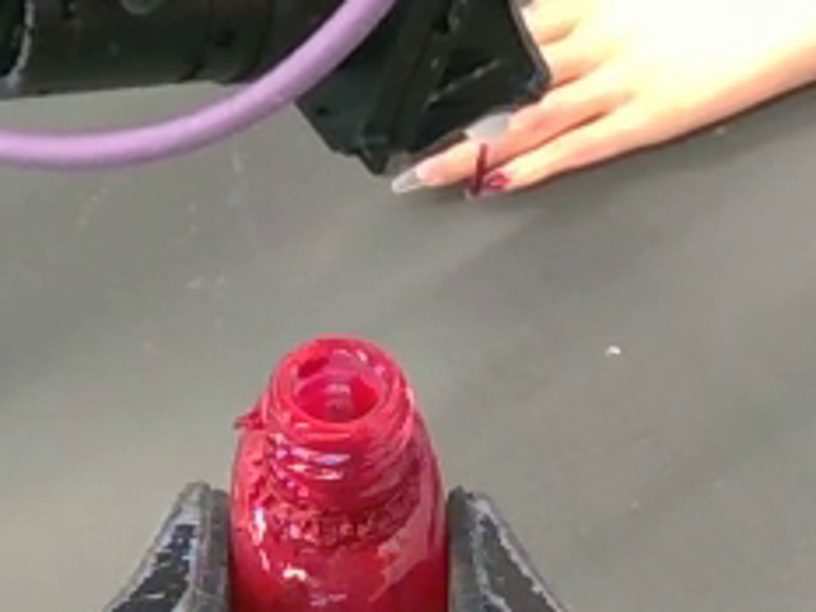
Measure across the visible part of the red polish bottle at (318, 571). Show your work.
True size ≈ 2.0 cm
Endpoints: (232, 571), (446, 571)
Apparent size = 446 − 232 = 214 px
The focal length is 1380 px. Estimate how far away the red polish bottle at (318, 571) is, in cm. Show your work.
Distance = focal length × true size ÷ apparent size = 1380 × 2.0 ÷ 214 = 12.9 cm
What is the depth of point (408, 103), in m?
0.40
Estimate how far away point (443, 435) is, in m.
0.48
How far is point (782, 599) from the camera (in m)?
0.42
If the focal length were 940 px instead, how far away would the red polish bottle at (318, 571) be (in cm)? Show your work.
Distance = focal length × true size ÷ apparent size = 940 × 2.0 ÷ 214 = 8.8 cm
